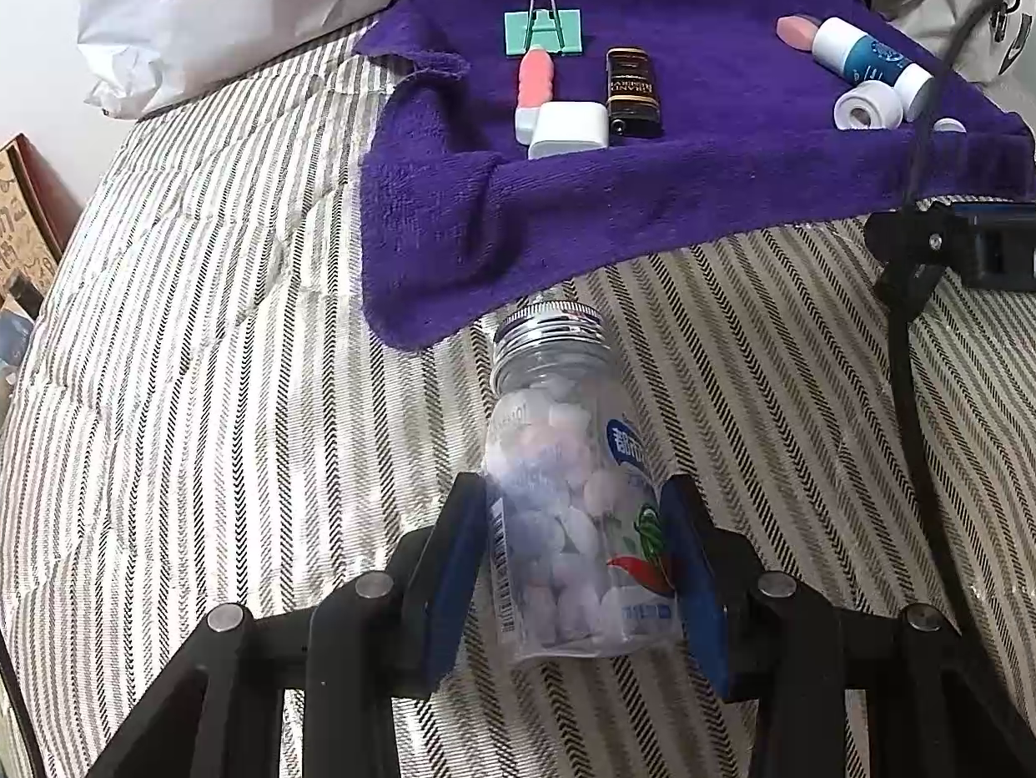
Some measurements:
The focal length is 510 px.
which is deeper the jar at (572, 487) or the purple towel at (707, 178)
Options: the jar | the purple towel
Answer: the purple towel
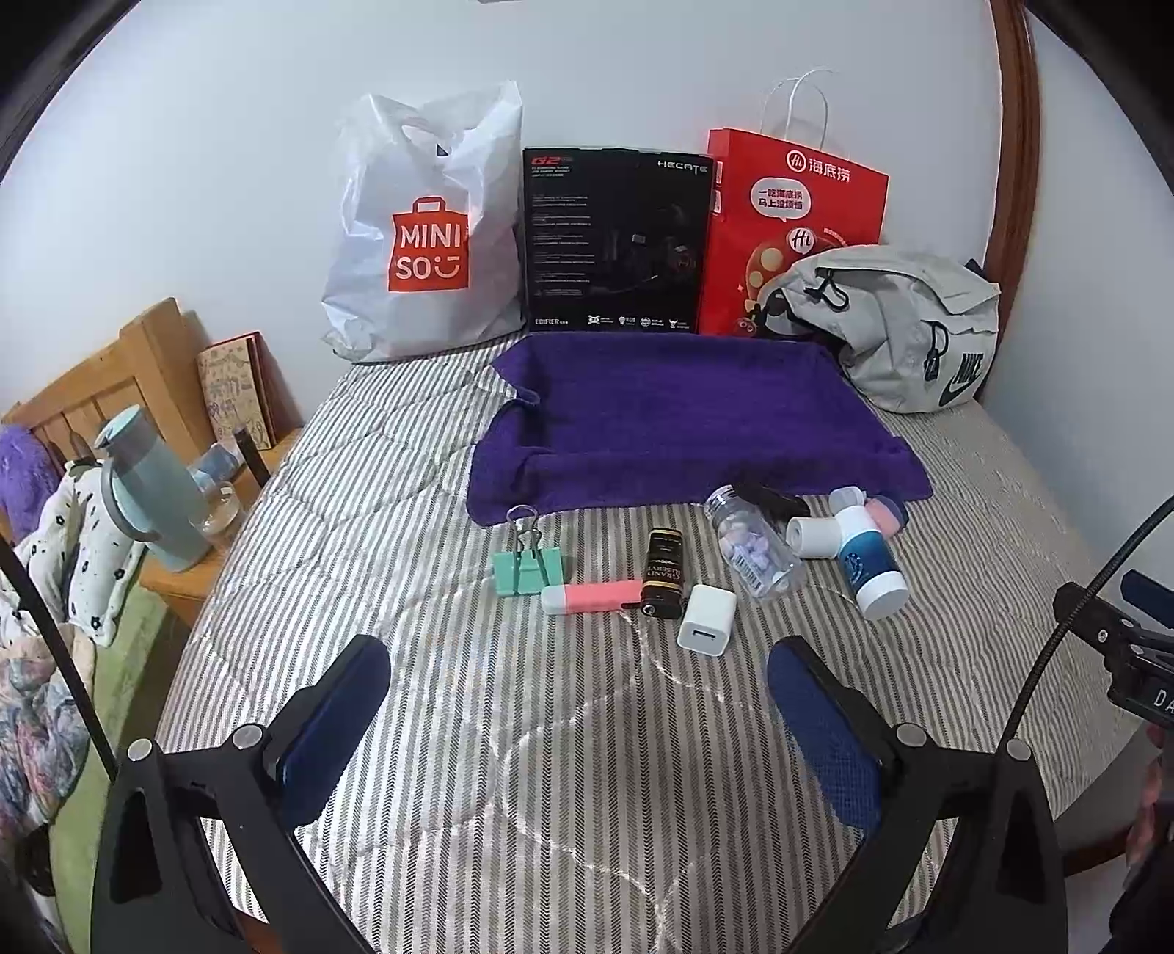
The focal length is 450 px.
which is deeper the black box at (616, 243) or the Miniso bag at (425, 235)
Options: the Miniso bag | the black box
Answer: the black box
